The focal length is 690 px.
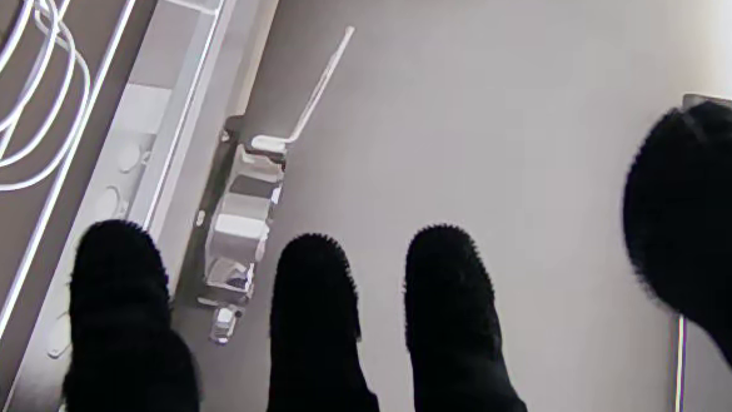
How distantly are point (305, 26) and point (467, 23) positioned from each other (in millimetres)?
151

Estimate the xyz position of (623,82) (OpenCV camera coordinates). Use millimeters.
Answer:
(224, -111, 643)

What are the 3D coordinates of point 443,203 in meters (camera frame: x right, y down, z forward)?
(0.058, -0.003, 0.555)

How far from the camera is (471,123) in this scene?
0.596 m

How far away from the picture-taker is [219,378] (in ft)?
1.472

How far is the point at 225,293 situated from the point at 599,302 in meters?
0.272

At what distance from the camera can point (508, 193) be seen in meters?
0.569

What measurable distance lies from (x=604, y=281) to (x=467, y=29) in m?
0.256

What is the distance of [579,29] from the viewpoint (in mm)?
666

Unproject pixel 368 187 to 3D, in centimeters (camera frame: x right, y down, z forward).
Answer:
(0.0, -1.5, 55.1)

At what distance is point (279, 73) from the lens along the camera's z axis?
1.887 feet

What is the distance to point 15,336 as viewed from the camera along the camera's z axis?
39.2 centimetres

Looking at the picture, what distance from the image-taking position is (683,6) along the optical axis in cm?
69.9

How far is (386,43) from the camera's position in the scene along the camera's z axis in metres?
0.622

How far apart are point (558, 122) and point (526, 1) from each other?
138mm

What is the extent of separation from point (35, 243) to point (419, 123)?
1.068ft

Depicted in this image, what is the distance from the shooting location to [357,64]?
60.6 cm
